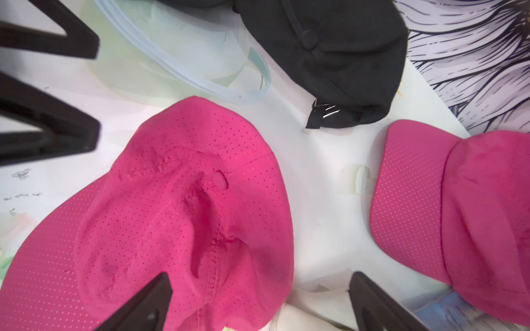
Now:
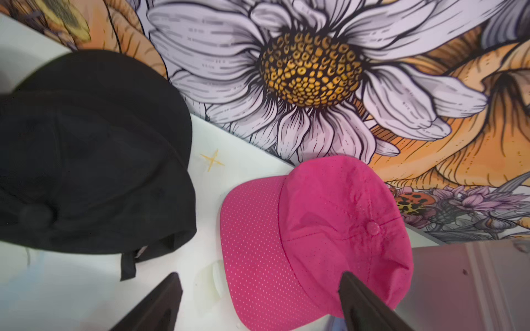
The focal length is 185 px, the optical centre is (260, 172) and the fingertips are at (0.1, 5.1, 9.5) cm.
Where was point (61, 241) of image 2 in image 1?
[307, 68]
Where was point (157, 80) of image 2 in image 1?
out of view
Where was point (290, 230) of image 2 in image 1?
[461, 176]
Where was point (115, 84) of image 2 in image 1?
out of view
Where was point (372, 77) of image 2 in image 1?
out of view
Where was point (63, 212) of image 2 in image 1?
[320, 46]
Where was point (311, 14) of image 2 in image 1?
out of view
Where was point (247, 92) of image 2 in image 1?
[485, 21]
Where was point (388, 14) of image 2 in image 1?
out of view
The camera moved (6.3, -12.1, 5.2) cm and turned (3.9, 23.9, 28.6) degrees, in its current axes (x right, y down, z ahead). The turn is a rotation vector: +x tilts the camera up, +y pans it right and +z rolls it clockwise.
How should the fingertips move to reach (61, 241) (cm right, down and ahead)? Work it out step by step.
Match in image 1: (307, 68)
Lens distortion: small, but non-square pixels can throw off triangulation
Depth by eye ~ 13.2 cm
Right of the camera ~ -14.2 cm
Down from the camera ~ 4.5 cm
From the fingertips = (right, down, depth) - fingertips = (-14.2, 4.5, 13.2) - (0.1, 5.1, 9.5) = (-14.3, -0.6, 3.7) cm
Would closing now pinch that exact spot? no
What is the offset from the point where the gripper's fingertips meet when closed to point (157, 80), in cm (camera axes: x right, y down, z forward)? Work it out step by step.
Match in image 1: out of view, so can't triangulate
Depth by eye ~ 22.2 cm
Right of the camera ~ -12.3 cm
Down from the camera ~ -10.4 cm
From the fingertips = (right, down, depth) - fingertips = (-12.3, -10.4, 22.2) - (0.1, 5.1, 9.5) = (-12.4, -15.5, 12.7) cm
Would closing now pinch that exact spot? no
